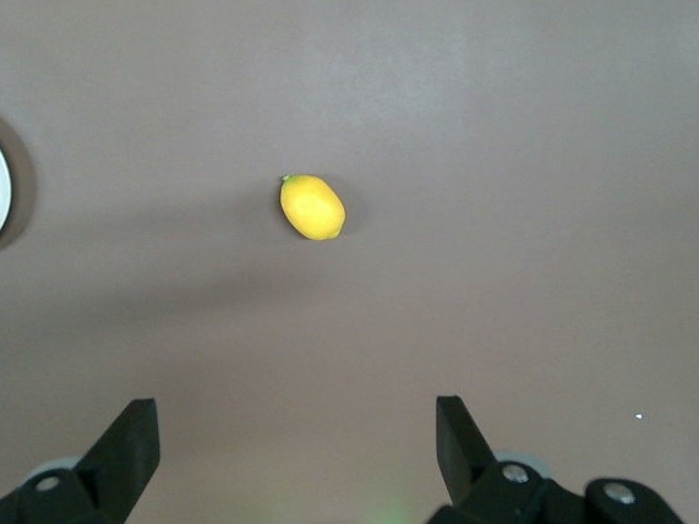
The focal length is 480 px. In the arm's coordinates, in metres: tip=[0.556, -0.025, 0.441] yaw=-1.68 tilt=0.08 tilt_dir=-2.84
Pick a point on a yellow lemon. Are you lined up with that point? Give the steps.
Yellow lemon: pixel (312, 207)
Going straight down, the gripper lands at: (306, 219)
Gap right in the image: about 0.007 m
Gap up in the image: about 0.015 m
Image right, in the arm's axes = (cos(yaw), sin(yaw)) = (cos(-1.68), sin(-1.68)) = (-0.109, -0.994)
Image up, in the arm's axes = (-sin(yaw), cos(yaw)) = (0.994, -0.109)
Move = gap right * image right + gap up * image up = 0.007 * (-0.109, -0.994) + 0.015 * (0.994, -0.109) = (0.014, -0.009) m
Target = tip + move = (0.556, -0.025) + (0.014, -0.009) = (0.570, -0.034) m
Distance to move = sqrt(0.014^2 + (-0.009)^2) = 0.017 m
Lined up (within 0.02 m)? 0.017 < 0.02, so yes
